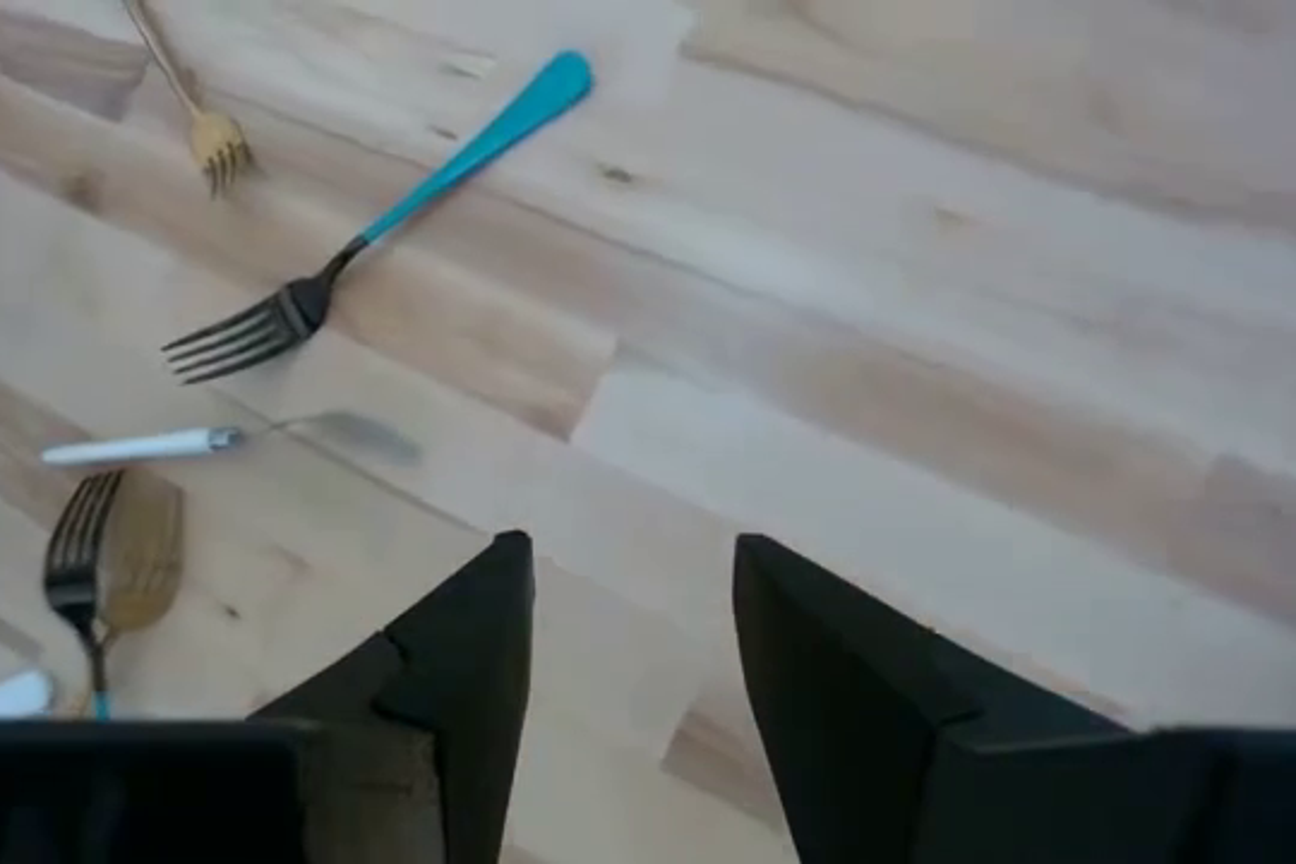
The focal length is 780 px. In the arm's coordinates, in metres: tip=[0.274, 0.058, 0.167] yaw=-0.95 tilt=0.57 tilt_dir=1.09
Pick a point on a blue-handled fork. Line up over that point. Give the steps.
Blue-handled fork: pixel (246, 339)
Spot straight below the gripper: (732, 557)
Gap right in the image ~ -0.200 m
Gap up in the image ~ 0.090 m
Image right, in the arm's axes = (cos(yaw), sin(yaw)) = (cos(-0.95), sin(-0.95)) = (0.582, -0.813)
Image up, in the arm's axes = (-sin(yaw), cos(yaw)) = (0.813, 0.582)
Move = gap right * image right + gap up * image up = -0.200 * (0.582, -0.813) + 0.090 * (0.813, 0.582) = (-0.043, 0.215) m
Goal = tip + move = (0.274, 0.058) + (-0.043, 0.215) = (0.231, 0.273) m
Distance to move = sqrt((-0.043)**2 + 0.215**2) = 0.219 m
Already lined up (within 0.02 m)? 0.219 >= 0.02, so no
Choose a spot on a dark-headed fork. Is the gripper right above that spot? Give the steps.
Dark-headed fork: pixel (75, 550)
Spot straight below the gripper: (732, 557)
Gap right in the image ~ -0.257 m
Gap up in the image ~ 0.000 m
Image right, in the arm's axes = (cos(yaw), sin(yaw)) = (cos(-0.95), sin(-0.95)) = (0.582, -0.813)
Image up, in the arm's axes = (-sin(yaw), cos(yaw)) = (0.813, 0.582)
Move = gap right * image right + gap up * image up = -0.257 * (0.582, -0.813) + 0.000 * (0.813, 0.582) = (-0.150, 0.209) m
Goal = tip + move = (0.274, 0.058) + (-0.150, 0.209) = (0.124, 0.267) m
Distance to move = sqrt((-0.150)**2 + 0.209**2) = 0.257 m
Lined up (within 0.02 m)? 0.257 >= 0.02, so no
